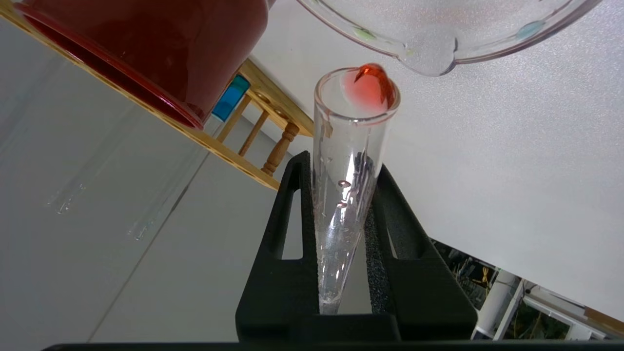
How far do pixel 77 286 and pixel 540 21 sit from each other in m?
0.585

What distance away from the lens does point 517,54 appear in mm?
127

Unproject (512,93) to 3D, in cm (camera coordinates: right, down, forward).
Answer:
(9.7, -3.8, 14.8)

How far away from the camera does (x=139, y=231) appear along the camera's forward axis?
1.604 ft

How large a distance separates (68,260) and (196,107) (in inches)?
17.66

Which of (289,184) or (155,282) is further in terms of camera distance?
(155,282)

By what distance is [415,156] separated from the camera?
0.935 ft

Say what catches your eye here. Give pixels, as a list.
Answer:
- red drop [372,87]
- clear container [438,46]

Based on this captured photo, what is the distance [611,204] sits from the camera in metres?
0.185

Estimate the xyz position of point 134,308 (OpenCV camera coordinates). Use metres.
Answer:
(-0.289, 0.224, 0.518)

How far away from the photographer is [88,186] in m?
0.430

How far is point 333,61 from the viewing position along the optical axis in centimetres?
21.2

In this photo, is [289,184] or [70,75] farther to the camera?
[70,75]

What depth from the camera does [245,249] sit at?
0.625 metres

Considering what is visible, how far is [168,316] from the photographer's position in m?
0.557

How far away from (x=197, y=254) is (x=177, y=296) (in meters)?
0.081

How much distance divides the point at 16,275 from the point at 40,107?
226mm

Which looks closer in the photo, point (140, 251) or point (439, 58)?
point (439, 58)
